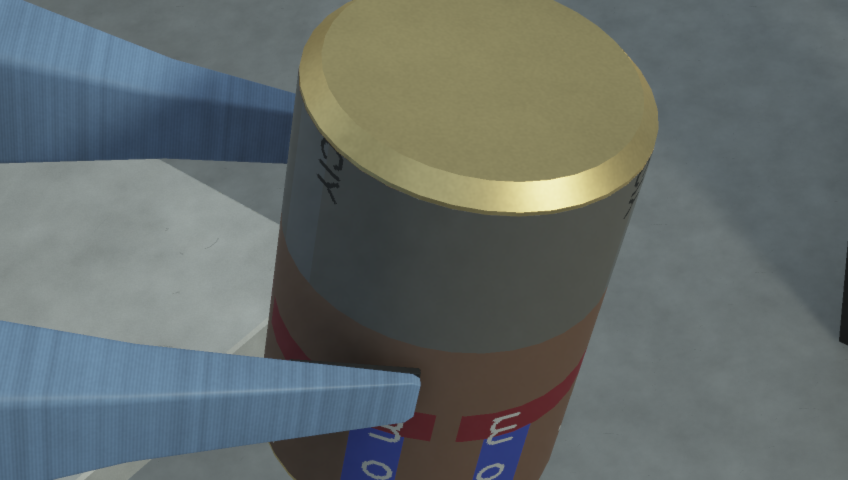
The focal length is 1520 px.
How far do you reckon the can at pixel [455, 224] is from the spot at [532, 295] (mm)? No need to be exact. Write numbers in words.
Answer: Twenty-seven millimetres.
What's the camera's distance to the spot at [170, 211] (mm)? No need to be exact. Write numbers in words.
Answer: Nine hundred twenty-four millimetres.
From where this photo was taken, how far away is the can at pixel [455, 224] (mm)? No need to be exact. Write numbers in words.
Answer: Two hundred eighty-four millimetres.
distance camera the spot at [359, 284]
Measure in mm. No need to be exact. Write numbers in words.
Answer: Three hundred four millimetres.
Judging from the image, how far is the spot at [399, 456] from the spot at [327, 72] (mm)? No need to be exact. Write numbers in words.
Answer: Eighty-nine millimetres.
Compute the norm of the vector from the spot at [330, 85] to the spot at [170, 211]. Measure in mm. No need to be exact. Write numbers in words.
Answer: Six hundred forty-four millimetres.
